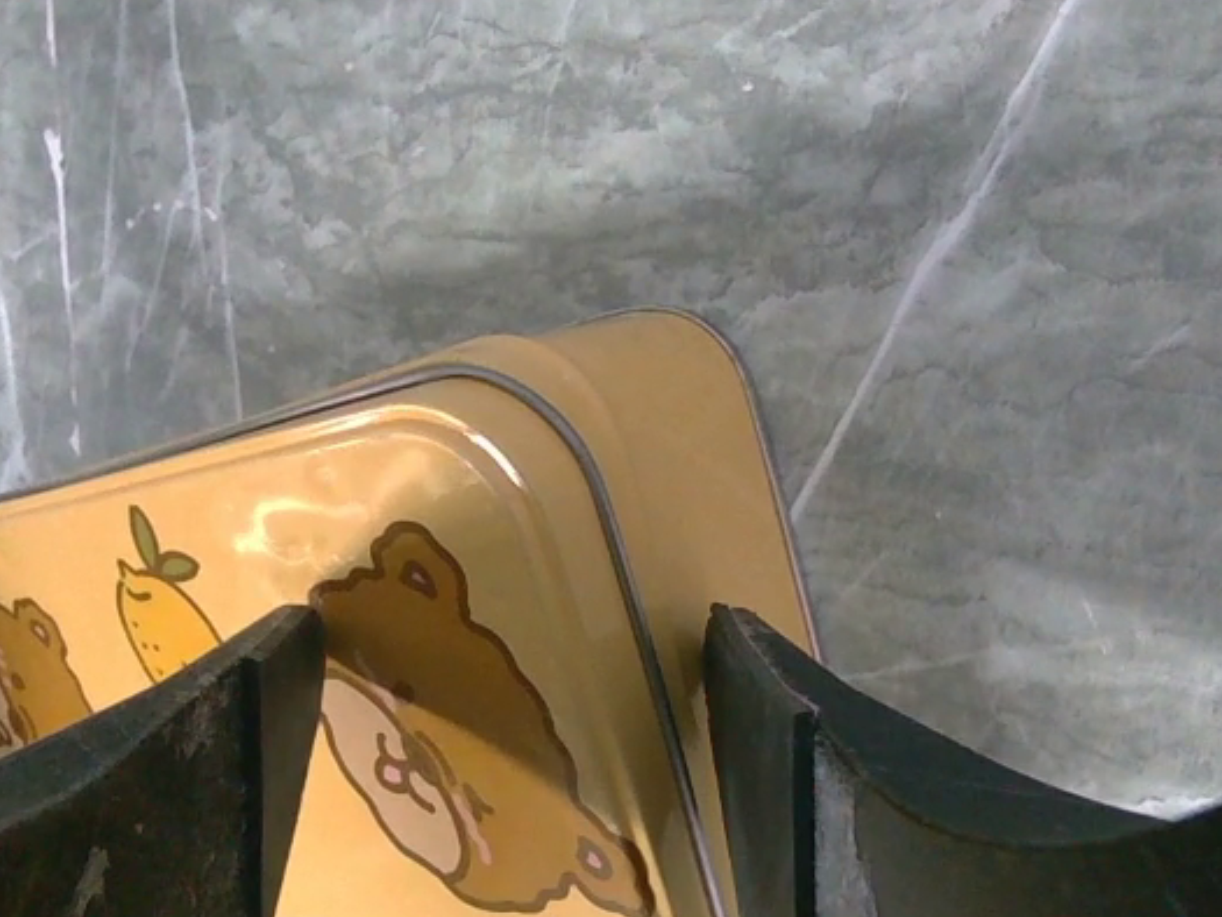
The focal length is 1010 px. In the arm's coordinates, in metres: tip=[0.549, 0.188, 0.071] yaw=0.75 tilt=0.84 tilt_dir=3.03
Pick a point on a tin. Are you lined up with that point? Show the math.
Tin: at (508, 503)
Where the gripper would land if lowered straight down: (512, 627)
Offset right in the picture: about 0.011 m
Offset up in the picture: about 0.024 m
Picture right, in the arm's axes = (cos(yaw), sin(yaw)) = (cos(0.75), sin(0.75)) = (0.732, 0.682)
Picture up, in the arm's axes = (-sin(yaw), cos(yaw)) = (-0.682, 0.732)
Move = offset right * picture right + offset up * picture up = 0.011 * (0.732, 0.682) + 0.024 * (-0.682, 0.732) = (-0.008, 0.025) m
New position = tip + move = (0.549, 0.188) + (-0.008, 0.025) = (0.541, 0.213) m
Length of the move = sqrt((-0.008)^2 + 0.025^2) = 0.026 m
Lined up (within 0.02 m)? 0.026 >= 0.02, so no
